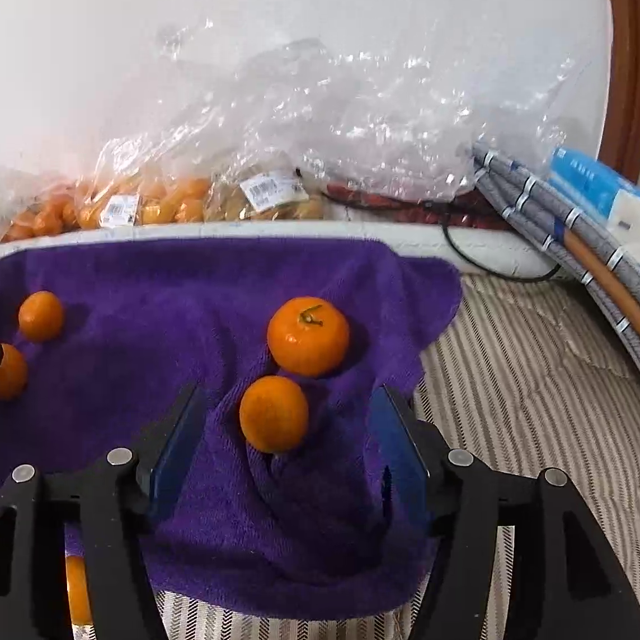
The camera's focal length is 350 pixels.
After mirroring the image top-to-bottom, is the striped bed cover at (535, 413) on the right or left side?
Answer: Right.
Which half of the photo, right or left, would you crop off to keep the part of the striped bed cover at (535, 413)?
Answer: Left.
